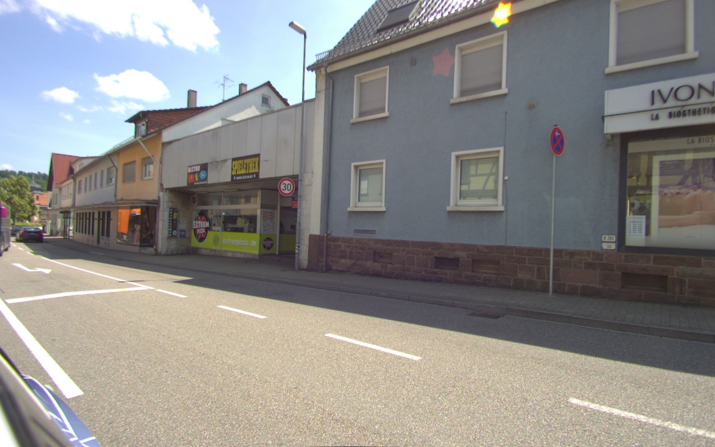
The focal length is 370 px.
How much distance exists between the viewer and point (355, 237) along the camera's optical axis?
11397 mm

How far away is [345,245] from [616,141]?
7.29 metres

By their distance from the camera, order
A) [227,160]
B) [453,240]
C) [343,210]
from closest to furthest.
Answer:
[453,240] → [343,210] → [227,160]

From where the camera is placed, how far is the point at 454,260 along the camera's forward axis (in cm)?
957

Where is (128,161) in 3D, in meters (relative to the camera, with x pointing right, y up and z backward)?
(-14.82, 3.94, -24.61)

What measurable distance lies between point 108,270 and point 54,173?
2011 inches

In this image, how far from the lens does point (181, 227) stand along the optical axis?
21102 mm

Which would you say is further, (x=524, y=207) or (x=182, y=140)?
(x=182, y=140)

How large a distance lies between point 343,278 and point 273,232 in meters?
7.73

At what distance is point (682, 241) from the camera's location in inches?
265

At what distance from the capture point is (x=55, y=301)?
287 inches

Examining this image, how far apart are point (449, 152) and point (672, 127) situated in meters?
4.37

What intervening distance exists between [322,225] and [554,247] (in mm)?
6889

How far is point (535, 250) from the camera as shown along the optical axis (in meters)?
8.20

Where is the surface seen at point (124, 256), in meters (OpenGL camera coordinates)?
(-13.08, -1.91, -21.41)

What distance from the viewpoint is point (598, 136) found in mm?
7542

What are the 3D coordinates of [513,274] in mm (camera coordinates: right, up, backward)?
(3676, -1157, -8449)

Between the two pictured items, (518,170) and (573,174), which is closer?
(573,174)

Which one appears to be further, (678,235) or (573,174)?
(573,174)

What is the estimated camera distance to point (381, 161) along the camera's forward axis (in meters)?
10.9

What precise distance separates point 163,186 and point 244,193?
516 centimetres

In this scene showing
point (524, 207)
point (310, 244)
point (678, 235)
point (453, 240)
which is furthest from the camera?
point (310, 244)

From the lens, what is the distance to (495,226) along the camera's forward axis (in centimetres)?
881
